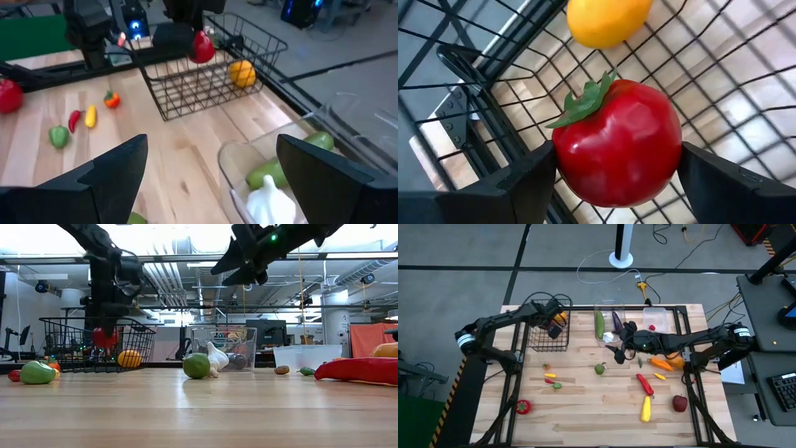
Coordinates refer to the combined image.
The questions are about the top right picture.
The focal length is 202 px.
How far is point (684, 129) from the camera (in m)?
0.191
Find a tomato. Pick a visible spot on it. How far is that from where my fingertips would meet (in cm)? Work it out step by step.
Where the fingertips would meet: at (617, 149), depth: about 11.0 cm
Tomato: at (617, 144), depth: about 8.4 cm
Forward = object depth - fingertip depth = 8.4 - 11.0 = -2.6 cm
Right of the fingertips: about -0.2 cm
Down from the fingertips: about -0.6 cm
Total distance = sqrt(forward^2 + right^2 + down^2) = sqrt((-2.6)^2 + (-0.2)^2 + (-0.6)^2) = 2.7 cm
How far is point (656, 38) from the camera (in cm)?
19.0
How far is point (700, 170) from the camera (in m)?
0.082
